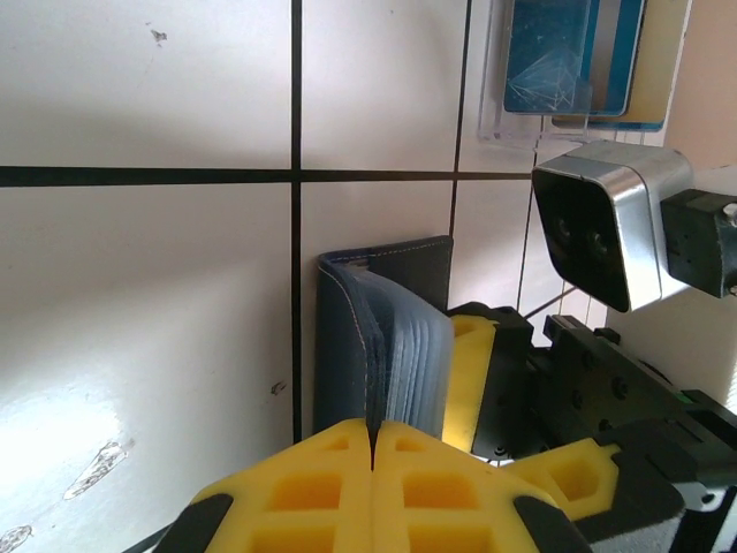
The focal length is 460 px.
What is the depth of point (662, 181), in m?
0.113
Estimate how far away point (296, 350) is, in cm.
15.7
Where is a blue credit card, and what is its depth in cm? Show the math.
Position in the image: (571, 46)
Edge pixels: (509, 55), (634, 58)
Size in pixels = √((634 − 509)² + (58 − 55)²) = 125 px
True size ≈ 5.6 cm
Depth = focal length × true size ÷ size in pixels = 460 × 5.6 ÷ 125 = 20.6 cm
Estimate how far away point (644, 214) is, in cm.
11.6
